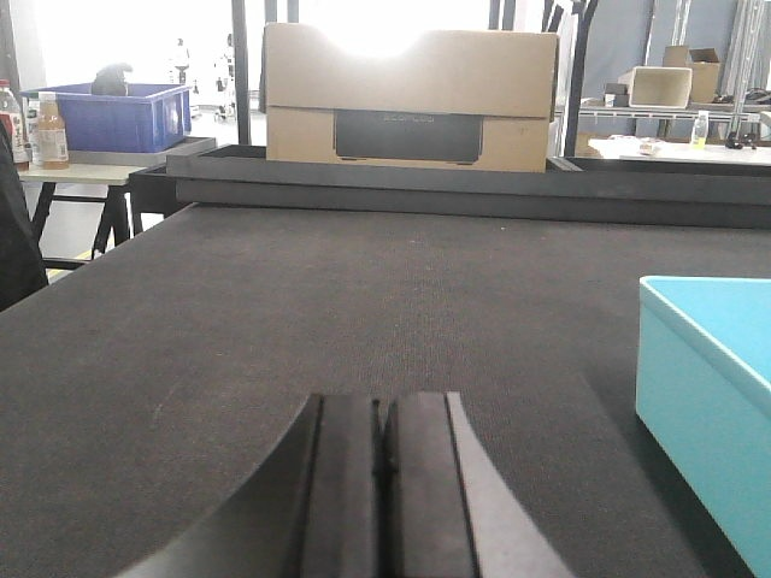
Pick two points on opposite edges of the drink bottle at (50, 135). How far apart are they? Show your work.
True size: about 20.3 cm
Opposite edges: (45, 92), (54, 167)
Size in the image = sqrt((54 - 45)^2 + (167 - 92)^2) = 76 px
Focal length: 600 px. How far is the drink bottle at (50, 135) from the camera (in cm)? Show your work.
Depth = focal length * true size / size in the image = 600 * 20.3 / 76 = 160.3 cm
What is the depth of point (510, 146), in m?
1.022
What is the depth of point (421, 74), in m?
0.996
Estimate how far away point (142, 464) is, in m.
0.371
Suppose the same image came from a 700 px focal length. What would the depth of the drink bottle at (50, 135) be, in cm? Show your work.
Depth = focal length * true size / size in the image = 700 * 20.3 / 76 = 187.0 cm
